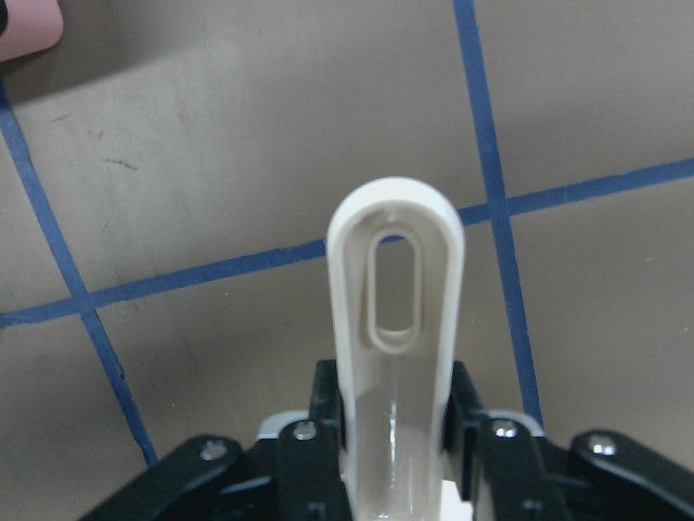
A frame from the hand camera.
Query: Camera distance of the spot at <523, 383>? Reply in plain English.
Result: Maybe 30 centimeters.
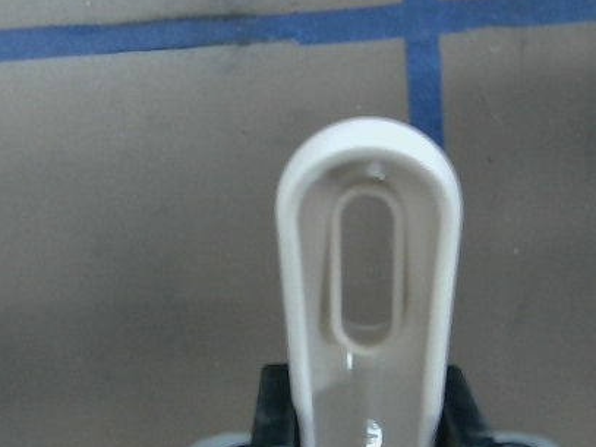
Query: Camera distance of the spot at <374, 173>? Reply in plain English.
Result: Maybe 14 centimeters.
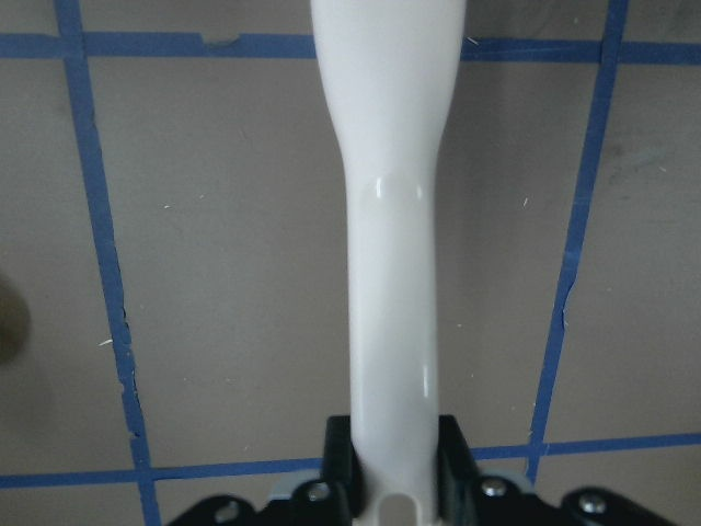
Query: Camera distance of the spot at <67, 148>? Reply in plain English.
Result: Maybe 23 centimeters.
